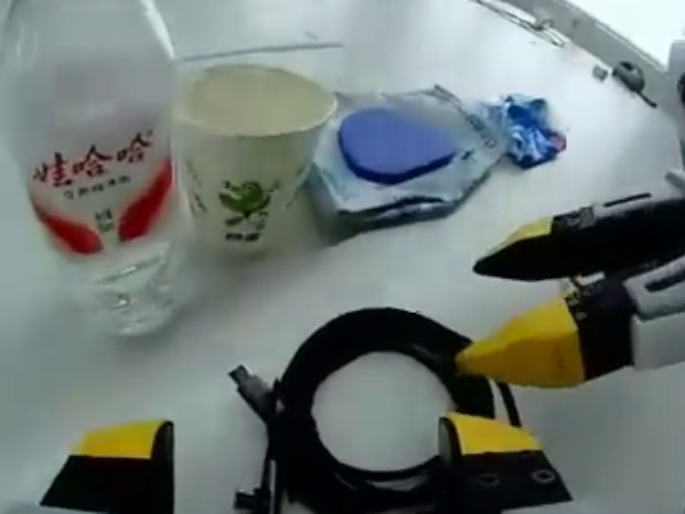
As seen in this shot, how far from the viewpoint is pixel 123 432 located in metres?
0.09

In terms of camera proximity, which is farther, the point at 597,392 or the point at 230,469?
the point at 597,392

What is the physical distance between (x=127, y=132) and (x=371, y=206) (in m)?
0.16

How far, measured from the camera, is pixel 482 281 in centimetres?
23.9

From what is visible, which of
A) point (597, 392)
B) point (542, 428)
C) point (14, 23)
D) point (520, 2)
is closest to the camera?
point (14, 23)

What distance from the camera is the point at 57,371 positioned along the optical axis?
0.446ft

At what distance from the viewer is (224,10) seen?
0.46m

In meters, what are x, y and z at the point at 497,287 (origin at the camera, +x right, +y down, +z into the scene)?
(0.099, 0.019, 0.239)

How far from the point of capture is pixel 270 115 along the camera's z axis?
180 millimetres

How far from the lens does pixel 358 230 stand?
0.24m

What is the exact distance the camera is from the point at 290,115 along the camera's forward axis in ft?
0.59

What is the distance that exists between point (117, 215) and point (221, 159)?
54 mm

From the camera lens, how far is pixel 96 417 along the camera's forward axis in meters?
0.13

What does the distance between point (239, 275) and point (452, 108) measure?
25.6cm

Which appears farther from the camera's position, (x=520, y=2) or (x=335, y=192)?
(x=520, y=2)

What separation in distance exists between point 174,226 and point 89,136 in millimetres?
55

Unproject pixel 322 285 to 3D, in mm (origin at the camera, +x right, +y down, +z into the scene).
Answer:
(-10, 15, 206)

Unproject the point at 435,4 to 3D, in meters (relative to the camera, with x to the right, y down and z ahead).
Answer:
(0.248, -0.625, 0.829)

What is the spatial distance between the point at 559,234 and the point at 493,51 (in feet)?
2.10

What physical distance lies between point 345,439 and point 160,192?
12.2 centimetres

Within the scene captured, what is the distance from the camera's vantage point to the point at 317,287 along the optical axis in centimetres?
20.5

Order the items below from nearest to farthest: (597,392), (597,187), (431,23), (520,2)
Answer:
(597,392)
(597,187)
(431,23)
(520,2)

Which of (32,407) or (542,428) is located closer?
(32,407)
